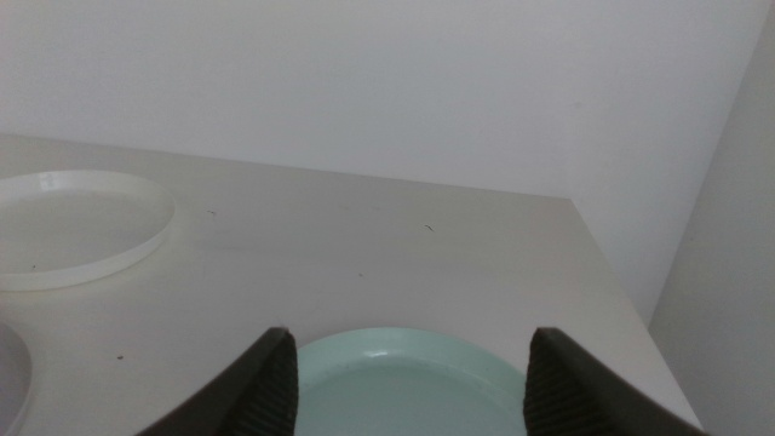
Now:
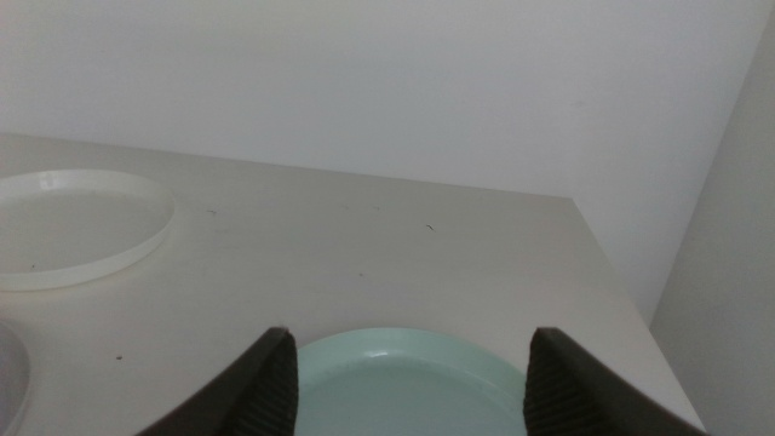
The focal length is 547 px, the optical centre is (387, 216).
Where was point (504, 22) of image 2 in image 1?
[503, 23]
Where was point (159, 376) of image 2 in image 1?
[160, 376]
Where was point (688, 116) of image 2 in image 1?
[686, 117]
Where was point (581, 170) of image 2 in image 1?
[580, 170]
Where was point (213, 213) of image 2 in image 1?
[213, 214]
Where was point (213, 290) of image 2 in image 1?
[214, 290]
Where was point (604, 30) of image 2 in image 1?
[603, 32]
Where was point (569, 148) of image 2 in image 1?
[568, 149]
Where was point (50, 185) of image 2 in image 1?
[50, 186]
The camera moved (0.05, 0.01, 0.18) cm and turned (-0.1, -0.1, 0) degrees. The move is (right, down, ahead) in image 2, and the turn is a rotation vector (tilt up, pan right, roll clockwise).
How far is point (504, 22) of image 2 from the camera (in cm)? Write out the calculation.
Match in image 1: (503, 23)
Lens distortion: small
Corrected for the turn = (503, 23) rotated by (0.1, 0.1, 0) degrees = (504, 22)
Disparity in x = 504 - 504 = 0 px, too small to triangulate
Estimated depth ≈ 57.2 cm
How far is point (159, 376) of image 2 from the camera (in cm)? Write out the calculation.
Match in image 1: (160, 376)
Lens distortion: small
Corrected for the turn = (160, 376) rotated by (0.1, 0.1, 0) degrees = (161, 375)
Disparity in x = 161 - 159 = 2 px, too small to triangulate
Estimated depth ≈ 33.9 cm
